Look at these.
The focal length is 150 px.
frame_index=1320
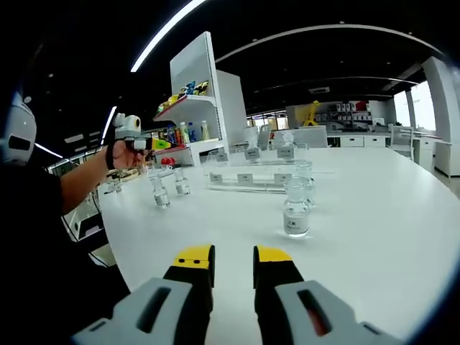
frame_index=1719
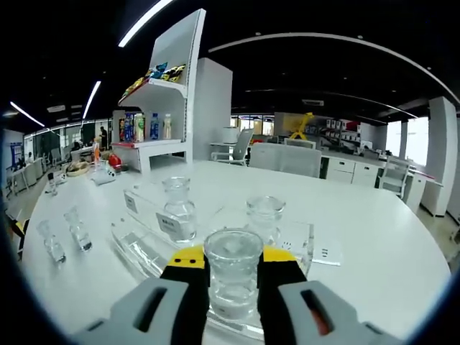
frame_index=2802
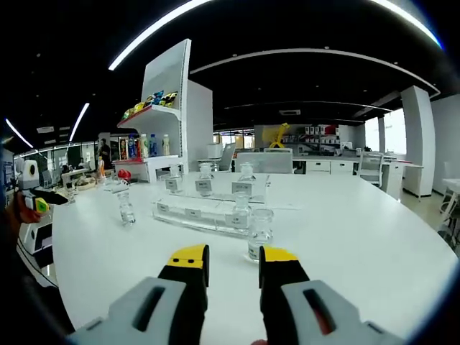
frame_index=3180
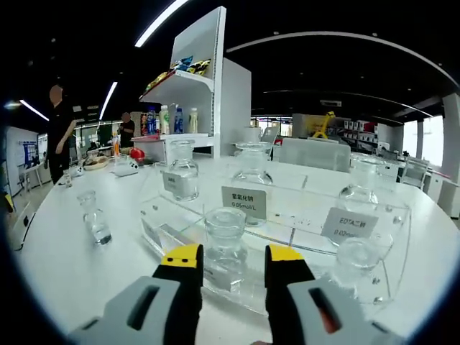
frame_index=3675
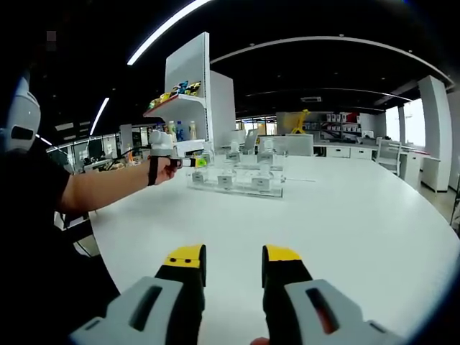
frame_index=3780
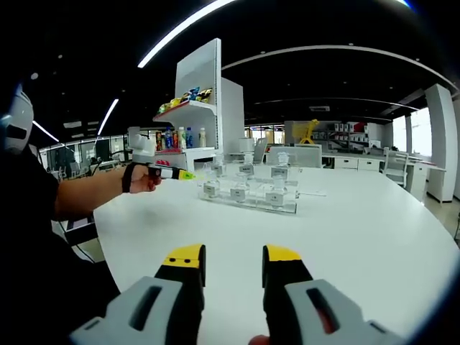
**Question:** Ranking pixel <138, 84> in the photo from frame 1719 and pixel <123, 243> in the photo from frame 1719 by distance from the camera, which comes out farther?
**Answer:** pixel <138, 84> in the photo from frame 1719

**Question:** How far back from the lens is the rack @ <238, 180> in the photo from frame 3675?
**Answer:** approximately 17.5 in

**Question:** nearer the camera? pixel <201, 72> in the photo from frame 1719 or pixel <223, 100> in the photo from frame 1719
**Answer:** pixel <201, 72> in the photo from frame 1719

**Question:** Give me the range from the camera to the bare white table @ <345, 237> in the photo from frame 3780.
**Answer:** approximately 9.1 in

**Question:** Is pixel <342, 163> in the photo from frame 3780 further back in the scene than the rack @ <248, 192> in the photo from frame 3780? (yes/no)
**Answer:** yes

